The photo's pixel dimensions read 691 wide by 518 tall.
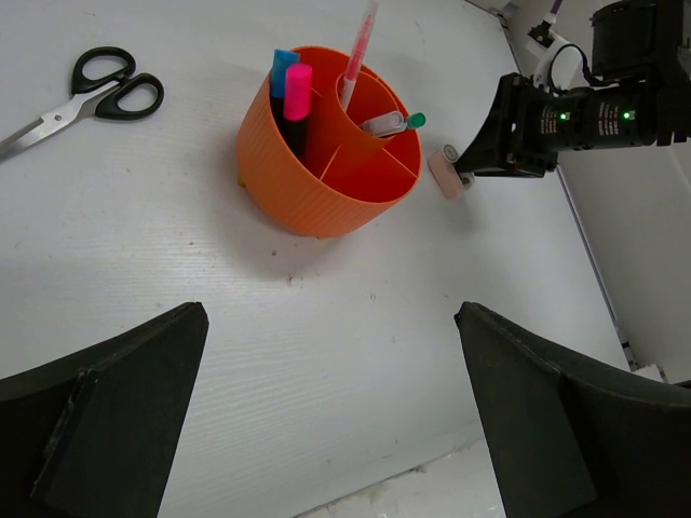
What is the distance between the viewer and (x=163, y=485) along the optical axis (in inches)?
4.58

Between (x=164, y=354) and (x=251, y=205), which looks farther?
(x=251, y=205)

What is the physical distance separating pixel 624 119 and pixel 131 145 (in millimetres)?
412

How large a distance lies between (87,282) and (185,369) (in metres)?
0.202

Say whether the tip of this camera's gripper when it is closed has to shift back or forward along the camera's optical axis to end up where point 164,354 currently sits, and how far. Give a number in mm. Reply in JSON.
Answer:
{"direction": "back", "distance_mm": 34}

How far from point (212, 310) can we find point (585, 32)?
0.838m

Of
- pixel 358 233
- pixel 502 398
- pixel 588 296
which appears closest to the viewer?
pixel 502 398

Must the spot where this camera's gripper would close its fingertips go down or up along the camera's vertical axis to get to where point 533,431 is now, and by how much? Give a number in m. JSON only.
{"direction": "down", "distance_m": 0.020}

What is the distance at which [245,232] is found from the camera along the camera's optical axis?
36.4 centimetres

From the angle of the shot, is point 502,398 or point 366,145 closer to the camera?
point 502,398

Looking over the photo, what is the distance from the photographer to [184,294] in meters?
0.318

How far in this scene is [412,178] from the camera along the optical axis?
1.191 ft

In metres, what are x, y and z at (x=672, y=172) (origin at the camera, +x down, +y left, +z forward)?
(-0.149, -0.517, 0.668)

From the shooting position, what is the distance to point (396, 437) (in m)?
0.381

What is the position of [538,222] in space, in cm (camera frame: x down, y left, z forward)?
(-6.5, -29.0, 64.4)

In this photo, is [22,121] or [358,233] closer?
[22,121]

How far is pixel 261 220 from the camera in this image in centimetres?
37.7

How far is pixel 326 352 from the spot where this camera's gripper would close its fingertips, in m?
0.228

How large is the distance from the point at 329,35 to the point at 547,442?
1.772 feet

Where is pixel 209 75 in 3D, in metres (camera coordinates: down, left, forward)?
(-0.180, 0.131, 0.398)

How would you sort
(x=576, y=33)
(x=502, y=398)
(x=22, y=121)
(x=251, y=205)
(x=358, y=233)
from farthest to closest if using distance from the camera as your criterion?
(x=576, y=33) > (x=358, y=233) > (x=251, y=205) > (x=22, y=121) > (x=502, y=398)

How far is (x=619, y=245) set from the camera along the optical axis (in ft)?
2.406

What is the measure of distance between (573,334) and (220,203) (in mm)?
514

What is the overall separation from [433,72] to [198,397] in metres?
0.547

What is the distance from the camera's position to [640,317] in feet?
2.335

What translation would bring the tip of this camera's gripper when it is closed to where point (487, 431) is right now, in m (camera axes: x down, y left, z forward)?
(0.032, -0.046, -0.027)

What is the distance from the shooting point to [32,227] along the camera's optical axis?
0.279 meters
